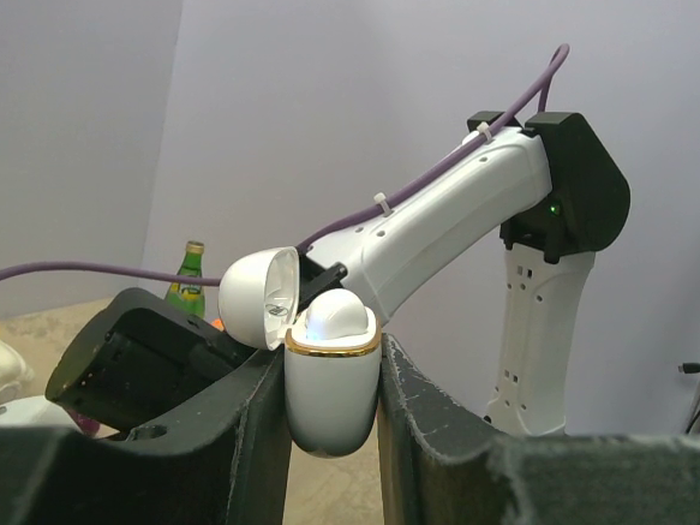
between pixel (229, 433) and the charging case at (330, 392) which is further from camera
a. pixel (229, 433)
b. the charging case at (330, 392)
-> b. the charging case at (330, 392)
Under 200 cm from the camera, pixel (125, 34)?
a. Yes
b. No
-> a. Yes
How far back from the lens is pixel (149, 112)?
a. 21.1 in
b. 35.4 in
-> b. 35.4 in
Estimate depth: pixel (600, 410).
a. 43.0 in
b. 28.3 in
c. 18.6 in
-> b. 28.3 in
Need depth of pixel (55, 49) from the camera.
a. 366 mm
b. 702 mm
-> b. 702 mm
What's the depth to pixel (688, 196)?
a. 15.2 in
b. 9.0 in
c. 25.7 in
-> c. 25.7 in
